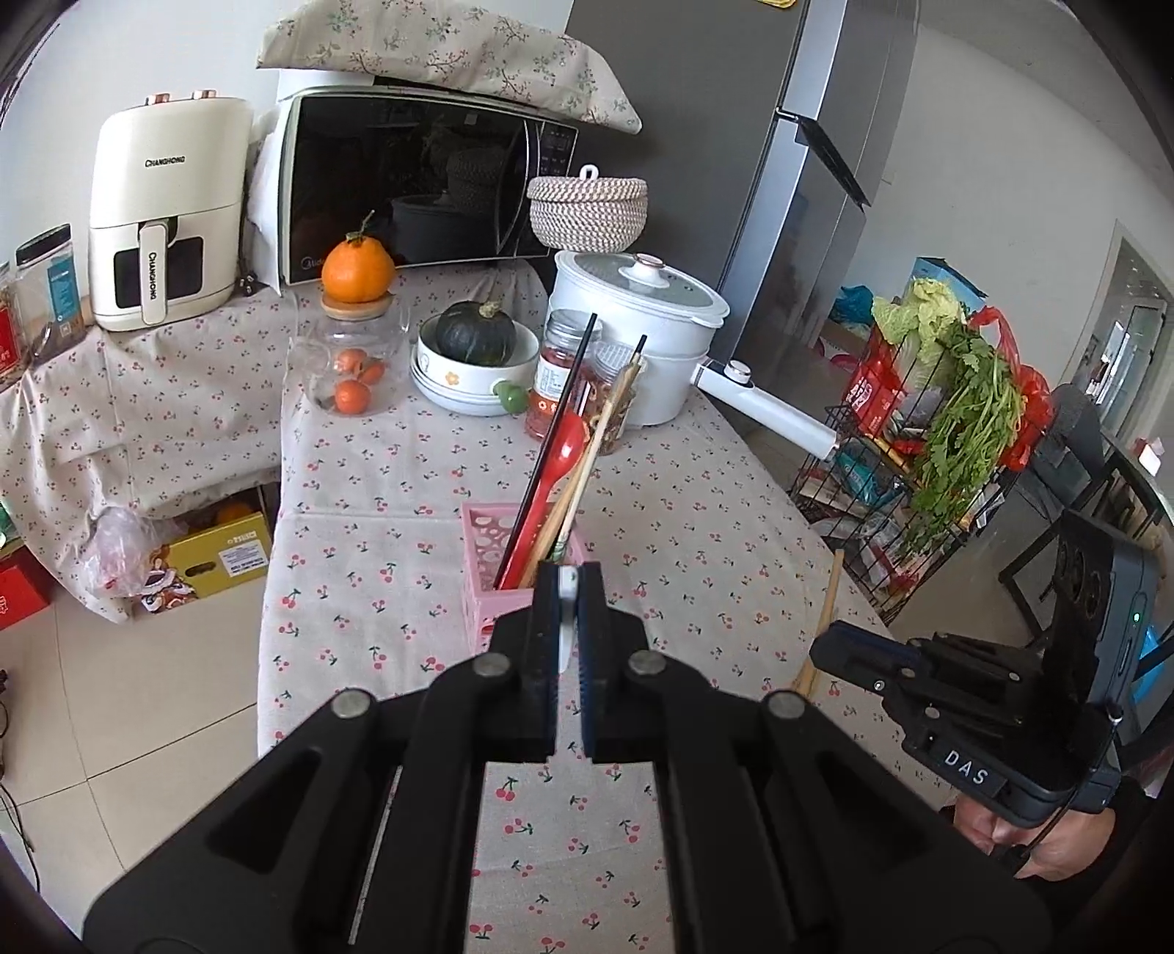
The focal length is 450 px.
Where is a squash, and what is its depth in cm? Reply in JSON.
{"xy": [475, 332], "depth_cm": 49.8}
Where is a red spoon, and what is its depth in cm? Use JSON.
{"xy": [572, 439], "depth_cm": 29.6}
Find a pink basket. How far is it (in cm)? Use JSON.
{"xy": [486, 525], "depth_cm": 30.8}
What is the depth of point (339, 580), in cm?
32.4
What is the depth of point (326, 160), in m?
0.381
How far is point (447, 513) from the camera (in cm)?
41.0
